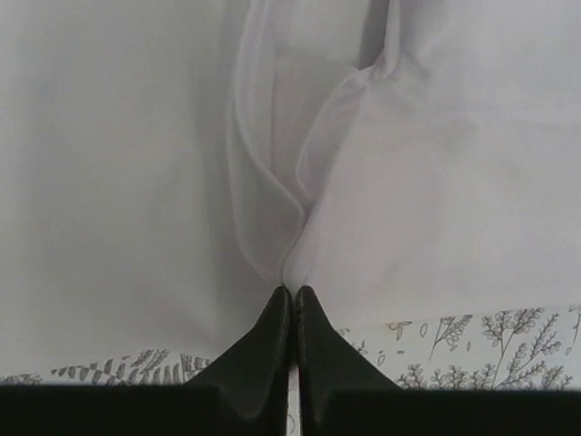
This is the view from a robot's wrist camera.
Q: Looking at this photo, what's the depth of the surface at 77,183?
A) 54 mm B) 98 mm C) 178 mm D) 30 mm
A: C
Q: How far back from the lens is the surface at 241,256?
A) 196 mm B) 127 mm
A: A
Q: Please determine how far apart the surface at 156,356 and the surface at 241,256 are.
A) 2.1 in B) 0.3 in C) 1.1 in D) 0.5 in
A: A
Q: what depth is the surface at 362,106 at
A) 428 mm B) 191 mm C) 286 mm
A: B
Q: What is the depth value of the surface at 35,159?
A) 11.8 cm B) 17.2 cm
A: B
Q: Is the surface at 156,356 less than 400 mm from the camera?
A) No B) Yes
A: B
